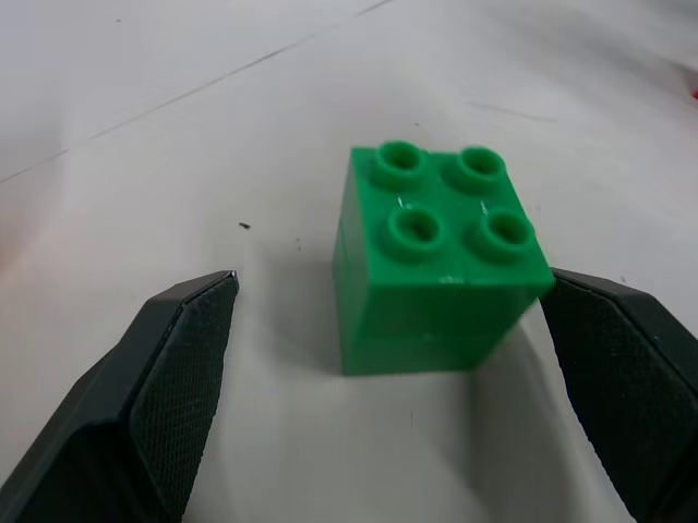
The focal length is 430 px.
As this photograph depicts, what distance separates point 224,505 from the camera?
80 millimetres

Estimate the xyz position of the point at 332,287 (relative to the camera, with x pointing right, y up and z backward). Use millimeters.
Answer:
(-4, -6, -113)

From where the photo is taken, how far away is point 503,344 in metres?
0.107

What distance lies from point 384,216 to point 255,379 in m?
0.048

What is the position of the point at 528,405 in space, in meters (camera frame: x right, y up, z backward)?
(0.041, -0.033, -0.099)

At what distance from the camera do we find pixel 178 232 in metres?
0.119

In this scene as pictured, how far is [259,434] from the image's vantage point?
3.50 inches

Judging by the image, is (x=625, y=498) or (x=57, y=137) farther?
(x=57, y=137)

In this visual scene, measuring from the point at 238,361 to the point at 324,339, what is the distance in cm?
2.1

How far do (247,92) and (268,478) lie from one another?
0.135 meters

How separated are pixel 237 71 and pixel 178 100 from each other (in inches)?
1.13

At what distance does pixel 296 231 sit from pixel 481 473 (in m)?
0.076

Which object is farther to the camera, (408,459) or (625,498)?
(408,459)

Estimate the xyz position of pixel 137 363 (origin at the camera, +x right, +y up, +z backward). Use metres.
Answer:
(-0.030, -0.014, -0.060)

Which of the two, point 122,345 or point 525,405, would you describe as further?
point 525,405

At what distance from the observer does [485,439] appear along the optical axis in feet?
0.307

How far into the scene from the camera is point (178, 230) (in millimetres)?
119

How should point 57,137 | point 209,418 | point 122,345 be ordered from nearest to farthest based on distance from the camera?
point 122,345 → point 209,418 → point 57,137

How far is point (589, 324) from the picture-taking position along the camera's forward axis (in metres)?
0.080

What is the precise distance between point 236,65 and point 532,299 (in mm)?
151

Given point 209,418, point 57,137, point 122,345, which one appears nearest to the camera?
point 122,345

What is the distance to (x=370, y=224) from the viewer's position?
0.249 feet

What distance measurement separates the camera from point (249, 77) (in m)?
0.169
